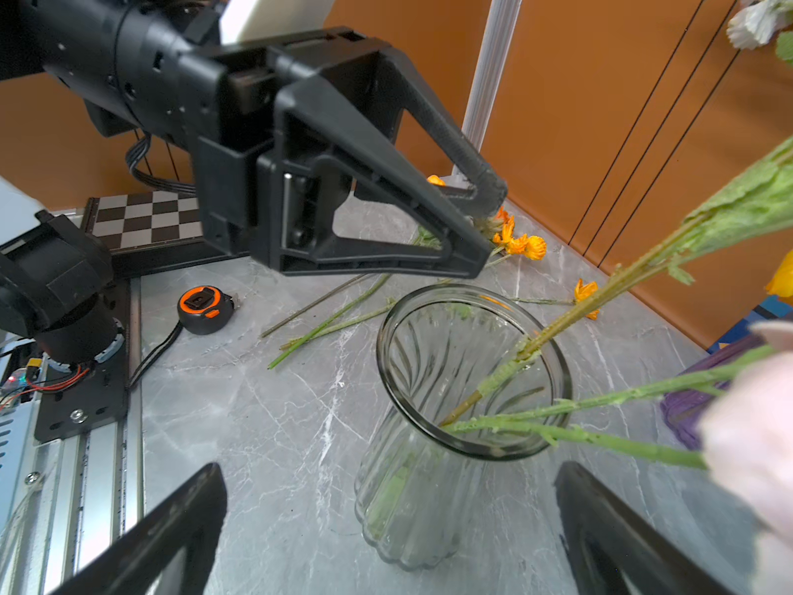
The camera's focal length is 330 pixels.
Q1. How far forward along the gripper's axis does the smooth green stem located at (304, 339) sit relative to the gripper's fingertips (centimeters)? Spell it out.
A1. twenty-eight centimetres

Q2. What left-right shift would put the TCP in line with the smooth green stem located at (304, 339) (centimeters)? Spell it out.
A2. left by ten centimetres

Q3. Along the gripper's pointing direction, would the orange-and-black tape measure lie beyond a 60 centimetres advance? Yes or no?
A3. no

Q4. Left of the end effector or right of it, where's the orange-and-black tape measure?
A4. left

